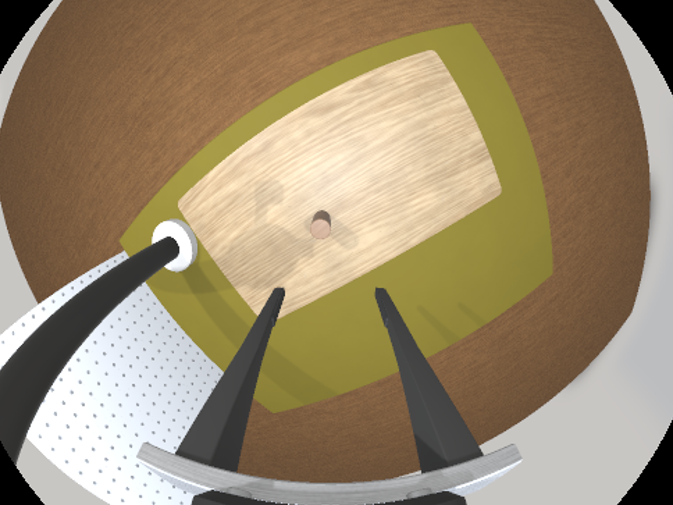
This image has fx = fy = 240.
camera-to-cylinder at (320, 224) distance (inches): 10.8
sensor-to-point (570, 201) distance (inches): 45.6
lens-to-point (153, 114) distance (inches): 36.2
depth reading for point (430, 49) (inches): 9.9
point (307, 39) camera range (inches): 33.6
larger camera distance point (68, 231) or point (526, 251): point (68, 231)
